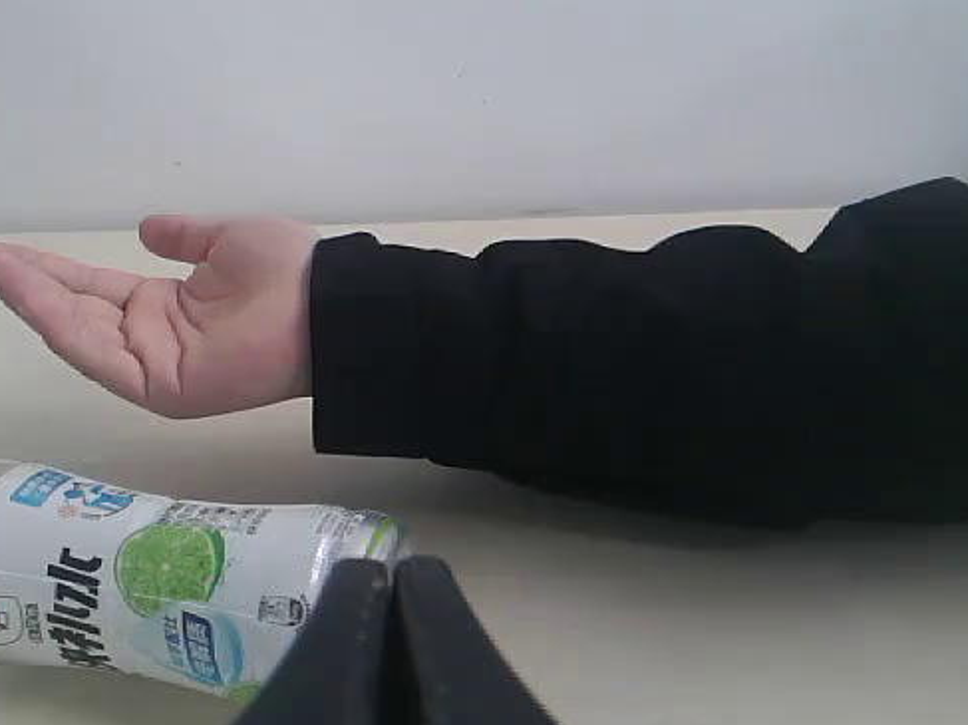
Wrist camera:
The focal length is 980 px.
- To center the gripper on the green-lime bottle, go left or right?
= left
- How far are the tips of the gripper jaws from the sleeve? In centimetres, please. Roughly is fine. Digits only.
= 24
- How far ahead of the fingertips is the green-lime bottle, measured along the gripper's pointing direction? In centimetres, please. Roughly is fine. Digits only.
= 16
